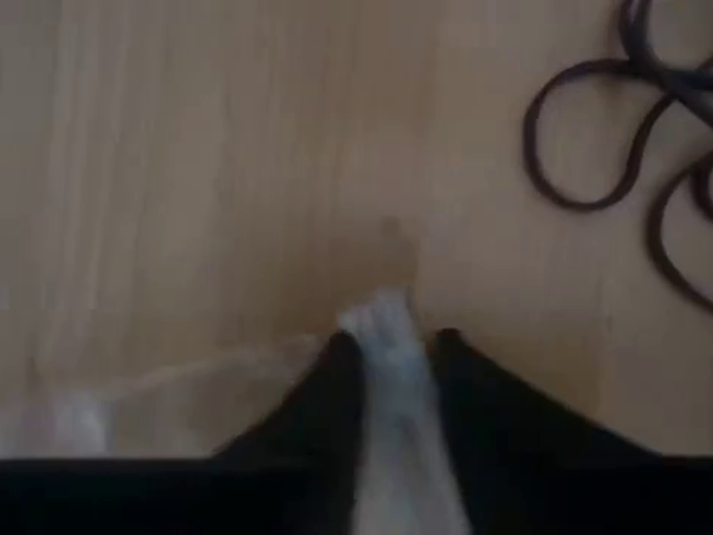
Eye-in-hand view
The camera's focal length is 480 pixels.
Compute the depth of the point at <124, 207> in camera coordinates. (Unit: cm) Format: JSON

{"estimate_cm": 8.8}

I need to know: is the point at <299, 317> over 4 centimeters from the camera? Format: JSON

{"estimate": true}

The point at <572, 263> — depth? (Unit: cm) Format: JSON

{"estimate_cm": 8.8}

